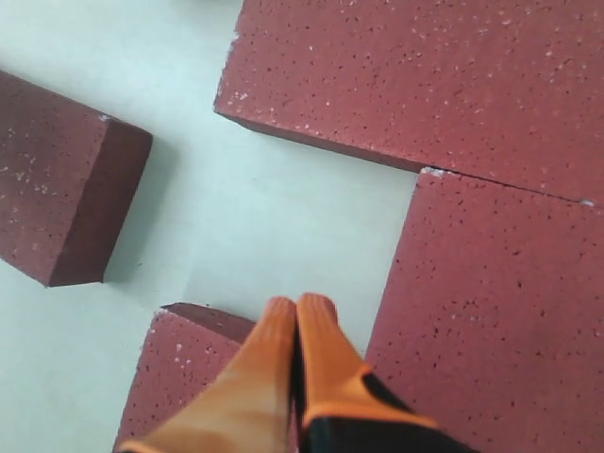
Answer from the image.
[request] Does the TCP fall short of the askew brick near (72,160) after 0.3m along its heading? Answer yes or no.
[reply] no
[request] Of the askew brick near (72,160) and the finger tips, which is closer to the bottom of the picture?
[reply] the finger tips
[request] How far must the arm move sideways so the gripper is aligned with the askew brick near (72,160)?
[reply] left by 146mm
